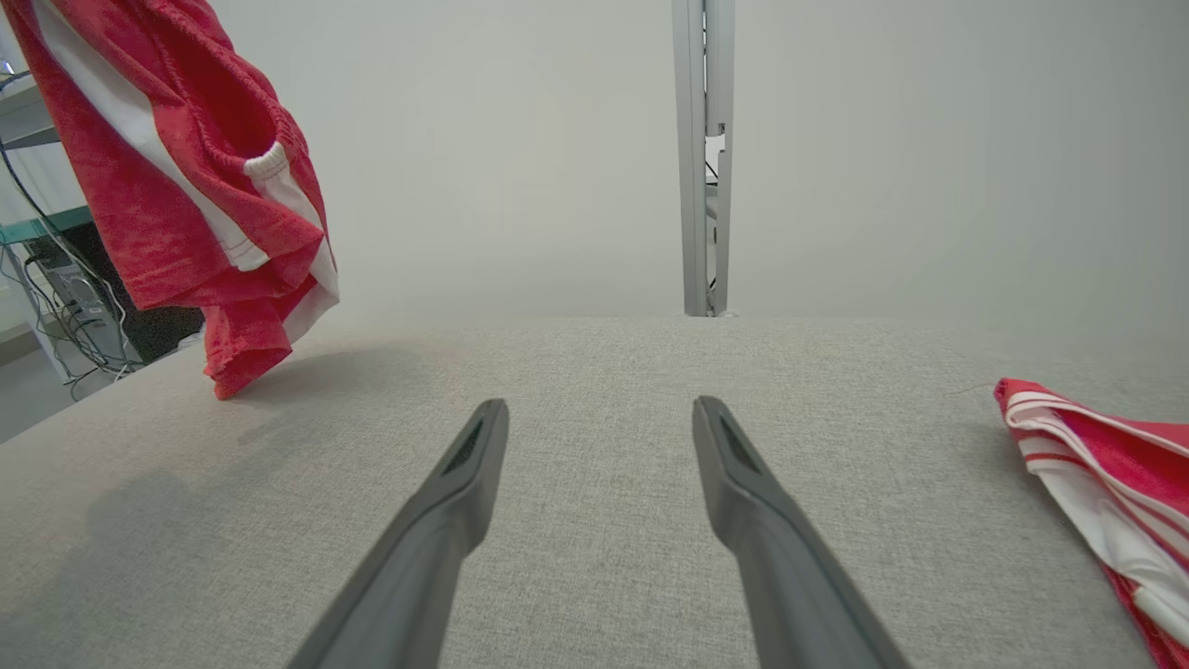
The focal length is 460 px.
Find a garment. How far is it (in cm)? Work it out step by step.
Pixel: (183, 142)
Endpoints: (90, 209), (294, 121)
Apparent size = sqrt((294 - 90)**2 + (209 - 121)**2) = 222 px
Real size ~ 12.2 cm
Depth = focal length * real size / apparent size = 460 * 12.2 / 222 = 25.3 cm
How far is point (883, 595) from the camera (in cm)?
17.4
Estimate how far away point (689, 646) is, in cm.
16.8
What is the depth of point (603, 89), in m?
0.598
